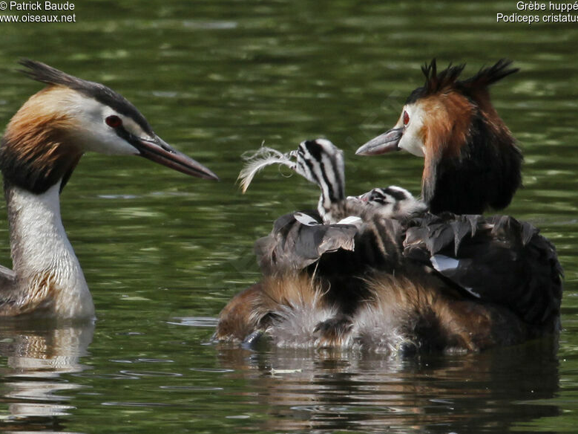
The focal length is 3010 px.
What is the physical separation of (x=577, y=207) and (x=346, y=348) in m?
6.64

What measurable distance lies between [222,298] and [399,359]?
3.26 meters

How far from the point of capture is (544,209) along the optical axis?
21.9 meters

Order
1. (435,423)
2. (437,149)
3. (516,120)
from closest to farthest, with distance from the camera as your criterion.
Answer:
(435,423)
(437,149)
(516,120)

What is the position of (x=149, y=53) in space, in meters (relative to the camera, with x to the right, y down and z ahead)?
(-1.56, -1.83, 33.63)

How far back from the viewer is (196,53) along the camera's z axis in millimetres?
33594

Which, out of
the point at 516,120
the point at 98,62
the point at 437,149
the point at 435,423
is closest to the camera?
the point at 435,423

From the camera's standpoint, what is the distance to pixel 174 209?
73.8 feet

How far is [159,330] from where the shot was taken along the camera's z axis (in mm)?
17125

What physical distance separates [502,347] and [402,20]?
20.5m

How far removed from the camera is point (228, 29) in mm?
35625

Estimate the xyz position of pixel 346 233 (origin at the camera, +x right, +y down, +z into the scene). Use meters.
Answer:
(0.29, 0.08, 15.03)

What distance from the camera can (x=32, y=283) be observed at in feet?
60.6

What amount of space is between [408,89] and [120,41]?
613 centimetres

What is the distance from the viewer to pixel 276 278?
16.2 meters

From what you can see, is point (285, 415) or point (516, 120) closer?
point (285, 415)

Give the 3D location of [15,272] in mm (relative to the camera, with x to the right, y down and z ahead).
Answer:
(-1705, 345, 18797)

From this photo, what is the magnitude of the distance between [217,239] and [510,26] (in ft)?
51.0

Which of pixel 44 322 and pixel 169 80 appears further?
pixel 169 80

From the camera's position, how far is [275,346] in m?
16.2

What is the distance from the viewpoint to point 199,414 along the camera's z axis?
45.2ft

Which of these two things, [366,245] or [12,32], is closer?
[366,245]

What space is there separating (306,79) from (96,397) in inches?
661
